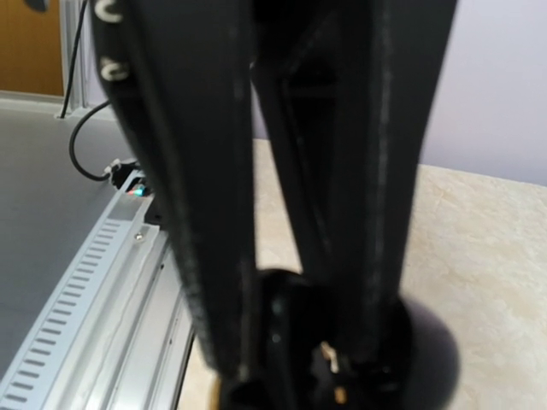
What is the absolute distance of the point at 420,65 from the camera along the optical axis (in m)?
0.063

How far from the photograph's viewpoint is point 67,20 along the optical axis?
0.613 metres

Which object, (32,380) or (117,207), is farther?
(117,207)

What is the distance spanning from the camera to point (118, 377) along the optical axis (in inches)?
11.96

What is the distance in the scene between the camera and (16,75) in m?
1.078

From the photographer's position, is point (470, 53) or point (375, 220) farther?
point (470, 53)

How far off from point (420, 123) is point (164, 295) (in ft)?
1.148

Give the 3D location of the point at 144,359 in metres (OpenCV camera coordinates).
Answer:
(-0.097, 0.119, 0.321)

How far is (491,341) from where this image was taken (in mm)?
381

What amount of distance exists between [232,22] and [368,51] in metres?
0.022

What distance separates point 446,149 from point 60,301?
0.650 metres

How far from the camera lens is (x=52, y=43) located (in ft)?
3.344

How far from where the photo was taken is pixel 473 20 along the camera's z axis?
613mm

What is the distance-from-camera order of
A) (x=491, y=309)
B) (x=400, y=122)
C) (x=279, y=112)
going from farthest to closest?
(x=491, y=309), (x=279, y=112), (x=400, y=122)

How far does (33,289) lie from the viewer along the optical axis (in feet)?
1.180

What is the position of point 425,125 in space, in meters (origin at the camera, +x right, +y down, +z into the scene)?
(0.024, -0.012, 0.065)

